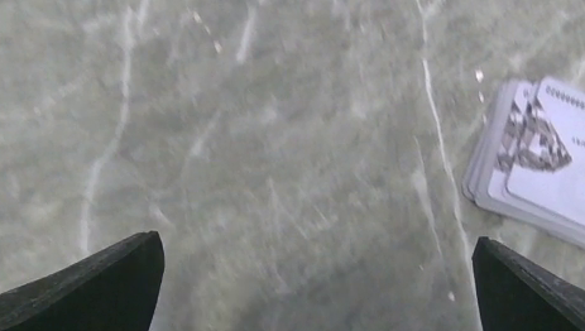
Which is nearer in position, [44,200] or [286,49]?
[44,200]

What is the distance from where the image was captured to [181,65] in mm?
226

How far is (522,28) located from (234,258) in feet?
0.530

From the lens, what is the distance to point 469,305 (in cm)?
20.4

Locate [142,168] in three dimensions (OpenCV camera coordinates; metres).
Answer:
(-0.057, 0.001, 0.213)

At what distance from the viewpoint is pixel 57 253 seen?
0.202 metres

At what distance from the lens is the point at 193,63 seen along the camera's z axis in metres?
0.226

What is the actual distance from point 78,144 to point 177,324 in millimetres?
78

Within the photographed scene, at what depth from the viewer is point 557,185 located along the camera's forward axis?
20.7 cm

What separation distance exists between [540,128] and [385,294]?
0.092 m

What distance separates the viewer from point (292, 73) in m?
0.227

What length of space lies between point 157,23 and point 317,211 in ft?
0.333

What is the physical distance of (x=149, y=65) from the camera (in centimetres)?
22.5

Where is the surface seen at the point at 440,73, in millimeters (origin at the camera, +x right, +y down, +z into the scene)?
(64, -39, 231)

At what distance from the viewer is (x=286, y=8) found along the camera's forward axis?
0.772 feet

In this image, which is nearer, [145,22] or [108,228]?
[108,228]

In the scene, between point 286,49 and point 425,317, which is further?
point 286,49

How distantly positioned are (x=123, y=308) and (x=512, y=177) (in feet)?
0.495

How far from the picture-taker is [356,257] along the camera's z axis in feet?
0.680

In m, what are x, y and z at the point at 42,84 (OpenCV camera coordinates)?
(-0.096, -0.031, 0.220)
